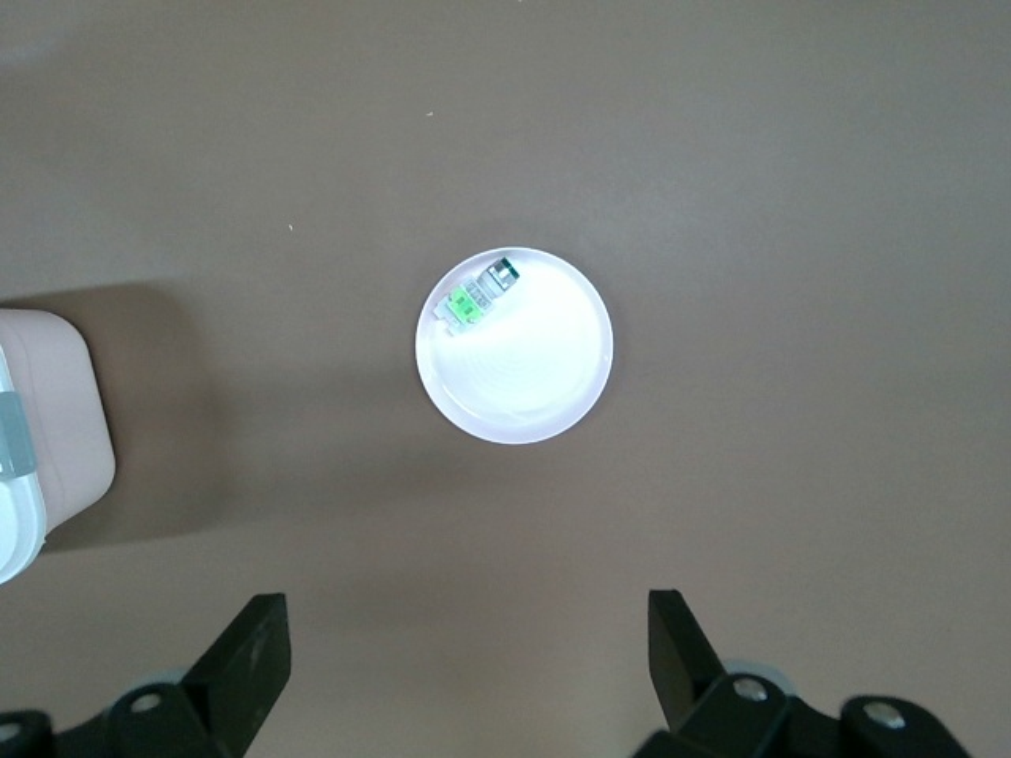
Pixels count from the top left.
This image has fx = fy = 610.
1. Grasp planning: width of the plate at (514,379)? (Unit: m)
0.184m
